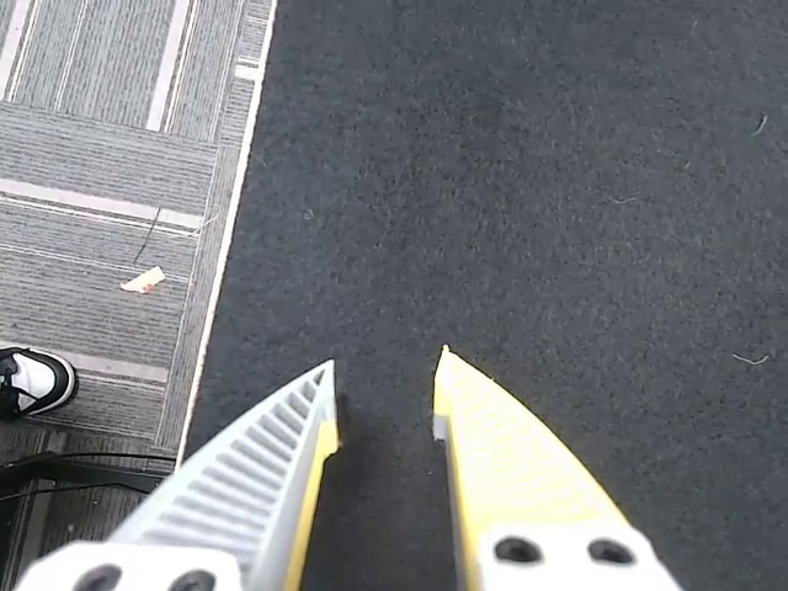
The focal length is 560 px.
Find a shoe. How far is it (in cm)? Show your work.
Pixel: (31, 381)
Endpoints: (39, 350), (39, 414)
Span in pixels = 414 - 350 = 64 px
Actual span ≈ 9.2 cm
Depth = focal length * actual span / span in pixels = 560 * 9.2 / 64 = 80.5 cm
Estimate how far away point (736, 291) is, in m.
0.17
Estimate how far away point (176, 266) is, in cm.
89.8
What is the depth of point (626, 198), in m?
0.17
